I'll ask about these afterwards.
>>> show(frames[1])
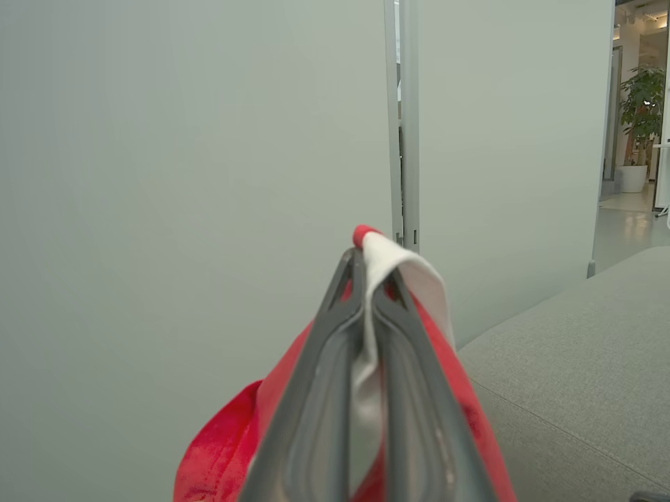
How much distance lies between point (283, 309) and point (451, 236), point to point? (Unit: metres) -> about 0.501 m
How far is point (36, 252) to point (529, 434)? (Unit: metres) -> about 0.755 m
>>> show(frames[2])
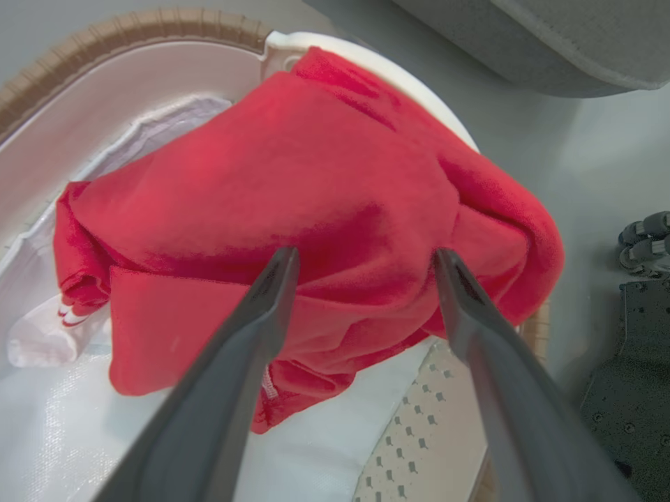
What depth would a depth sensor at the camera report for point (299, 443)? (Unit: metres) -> about 0.229 m
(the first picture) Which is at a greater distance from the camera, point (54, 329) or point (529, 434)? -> point (54, 329)
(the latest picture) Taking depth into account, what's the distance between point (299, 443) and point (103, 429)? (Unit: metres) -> about 0.118 m
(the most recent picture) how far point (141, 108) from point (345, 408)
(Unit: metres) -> about 0.222 m
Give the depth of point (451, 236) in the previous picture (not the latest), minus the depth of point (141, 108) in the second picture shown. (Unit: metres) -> 0.728 m
